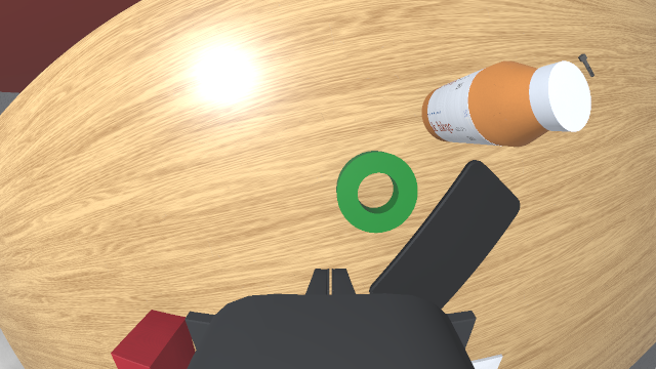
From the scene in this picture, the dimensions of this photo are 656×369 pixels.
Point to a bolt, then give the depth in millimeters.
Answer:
(586,65), 203 millimeters

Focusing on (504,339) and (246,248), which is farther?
(504,339)

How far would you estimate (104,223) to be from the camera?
0.242 meters

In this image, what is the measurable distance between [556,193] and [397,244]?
186 mm

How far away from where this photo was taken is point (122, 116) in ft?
0.734

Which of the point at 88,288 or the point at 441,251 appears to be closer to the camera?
the point at 441,251

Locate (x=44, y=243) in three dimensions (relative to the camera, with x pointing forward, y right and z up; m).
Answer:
(0.250, -0.397, -0.083)

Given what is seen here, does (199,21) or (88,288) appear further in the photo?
(88,288)

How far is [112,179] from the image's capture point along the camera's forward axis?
23.4 centimetres

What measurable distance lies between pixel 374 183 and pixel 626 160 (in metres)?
0.359

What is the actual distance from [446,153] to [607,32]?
310 millimetres

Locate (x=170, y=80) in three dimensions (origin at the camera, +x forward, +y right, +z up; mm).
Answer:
(219, -143, 94)

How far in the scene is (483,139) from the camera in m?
0.147

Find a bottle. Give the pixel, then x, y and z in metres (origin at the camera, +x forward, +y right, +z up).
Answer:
(508, 105), at (0.110, 0.084, 0.037)

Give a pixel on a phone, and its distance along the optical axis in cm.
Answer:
(452, 238), 23.3 cm

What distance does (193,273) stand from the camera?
0.249 metres

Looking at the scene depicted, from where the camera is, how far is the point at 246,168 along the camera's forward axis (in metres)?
0.232

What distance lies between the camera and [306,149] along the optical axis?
229 millimetres

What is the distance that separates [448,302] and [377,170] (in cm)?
16.0

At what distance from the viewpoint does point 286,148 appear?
0.229 meters

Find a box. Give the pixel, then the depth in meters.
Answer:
(156, 343), 0.206 meters
